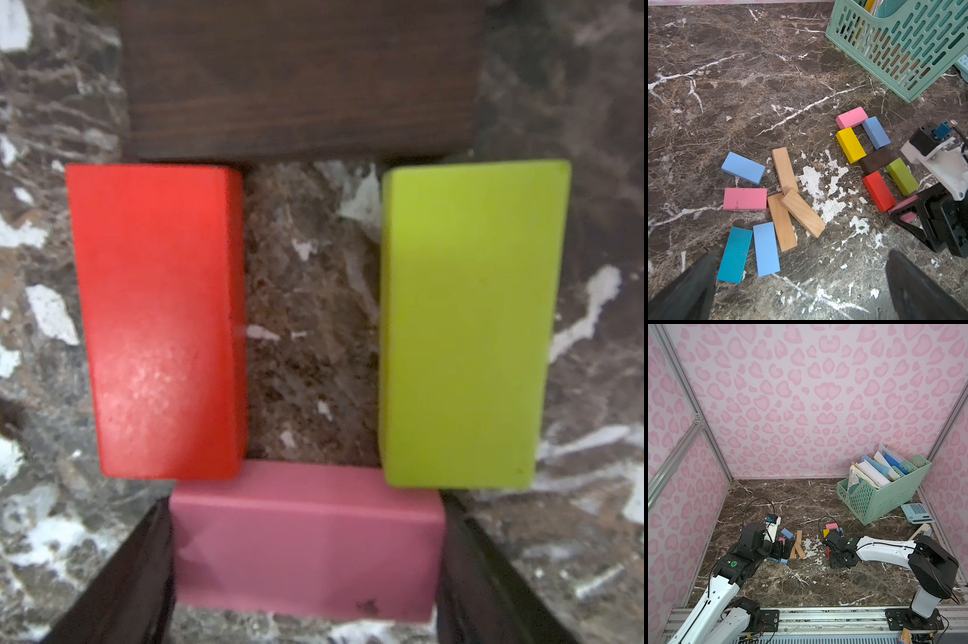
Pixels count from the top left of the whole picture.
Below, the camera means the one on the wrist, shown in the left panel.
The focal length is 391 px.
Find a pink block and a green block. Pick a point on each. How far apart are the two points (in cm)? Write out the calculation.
Pink block: at (305, 526), depth: about 8.3 cm
Green block: at (468, 320), depth: about 7.2 cm
Difference across the image: about 5.1 cm
Depth difference = 8.3 - 7.2 = 1.1 cm
Distance = sqrt(difference across the image^2 + depth difference^2) = sqrt(5.1^2 + 1.1^2) = 5.2 cm
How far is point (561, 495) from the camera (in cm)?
9.6
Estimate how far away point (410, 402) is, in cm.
7.6
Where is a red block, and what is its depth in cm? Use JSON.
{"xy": [160, 320], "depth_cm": 7.5}
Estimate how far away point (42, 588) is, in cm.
11.3
